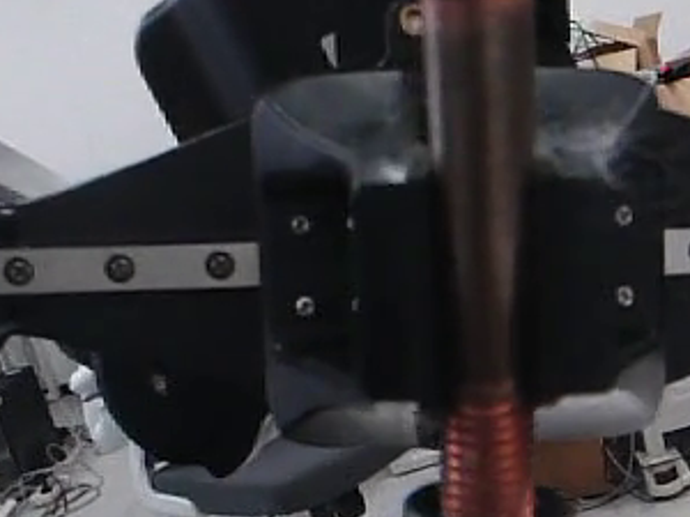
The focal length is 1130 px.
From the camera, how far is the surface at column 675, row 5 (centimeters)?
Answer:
395.5
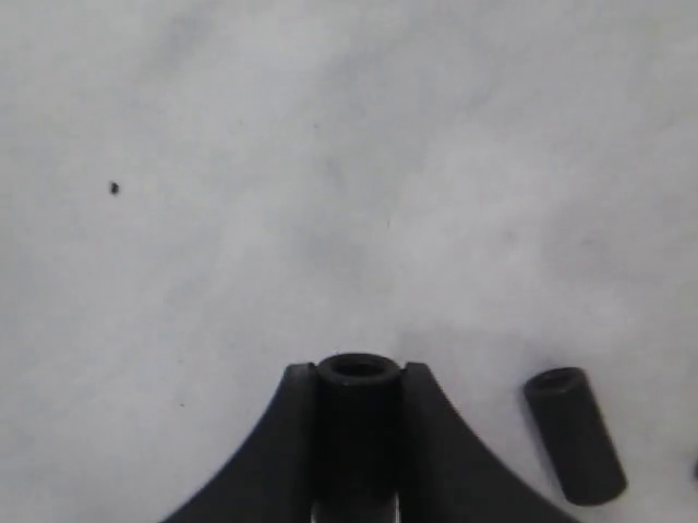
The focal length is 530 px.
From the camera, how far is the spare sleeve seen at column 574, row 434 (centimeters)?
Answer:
13.2
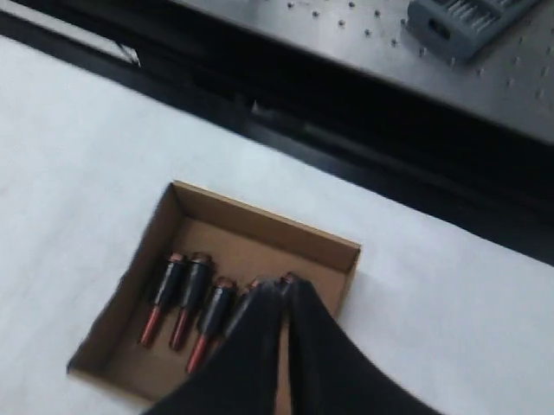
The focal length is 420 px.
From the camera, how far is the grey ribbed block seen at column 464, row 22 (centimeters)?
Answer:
35.3
